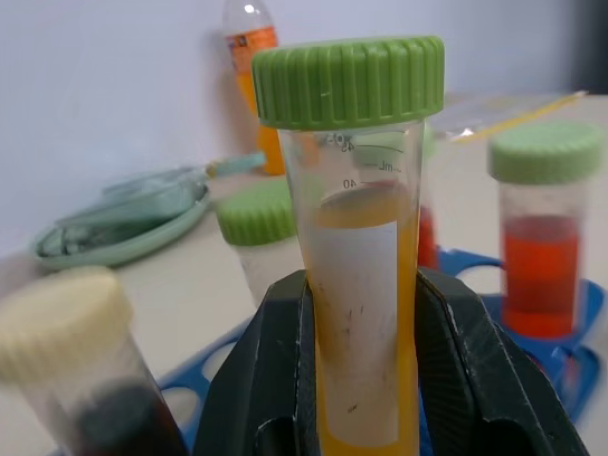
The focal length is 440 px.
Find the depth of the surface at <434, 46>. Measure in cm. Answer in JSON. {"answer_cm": 7.1}
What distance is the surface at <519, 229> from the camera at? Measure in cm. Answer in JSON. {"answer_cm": 15.2}
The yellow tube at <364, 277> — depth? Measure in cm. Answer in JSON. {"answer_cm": 8.0}
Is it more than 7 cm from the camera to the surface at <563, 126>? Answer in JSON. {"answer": true}
